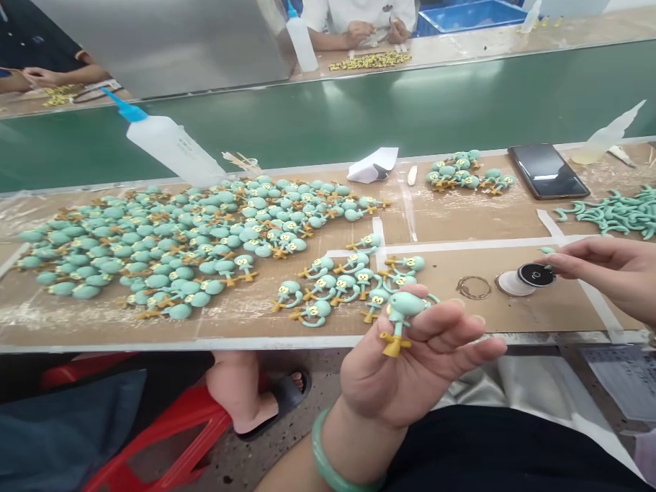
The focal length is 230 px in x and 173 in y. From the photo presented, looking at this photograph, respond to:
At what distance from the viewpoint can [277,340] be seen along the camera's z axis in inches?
11.90

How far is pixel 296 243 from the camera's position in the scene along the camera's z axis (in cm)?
35.6

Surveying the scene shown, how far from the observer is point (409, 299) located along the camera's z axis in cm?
15.0

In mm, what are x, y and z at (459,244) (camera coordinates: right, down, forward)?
(189, -2, 299)

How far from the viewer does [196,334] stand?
1.106 ft

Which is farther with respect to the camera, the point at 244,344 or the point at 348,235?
the point at 348,235

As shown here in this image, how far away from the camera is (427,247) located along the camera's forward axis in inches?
12.29

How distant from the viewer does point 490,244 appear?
0.285 metres

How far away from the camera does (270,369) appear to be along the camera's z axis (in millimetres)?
799

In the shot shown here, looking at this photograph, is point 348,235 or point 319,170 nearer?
point 348,235

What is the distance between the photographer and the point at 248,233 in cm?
37.2

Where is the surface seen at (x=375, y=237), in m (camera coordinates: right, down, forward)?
(0.071, -0.017, 0.325)

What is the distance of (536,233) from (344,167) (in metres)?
0.363

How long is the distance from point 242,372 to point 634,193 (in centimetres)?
94.7

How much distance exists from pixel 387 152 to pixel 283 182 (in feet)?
0.752

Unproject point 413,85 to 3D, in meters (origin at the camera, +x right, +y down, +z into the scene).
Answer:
(0.478, -1.195, 1.179)

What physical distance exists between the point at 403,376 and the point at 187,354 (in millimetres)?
541

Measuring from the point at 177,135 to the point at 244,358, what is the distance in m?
0.659

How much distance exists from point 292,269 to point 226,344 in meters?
0.145

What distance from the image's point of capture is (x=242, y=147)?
3.687 feet
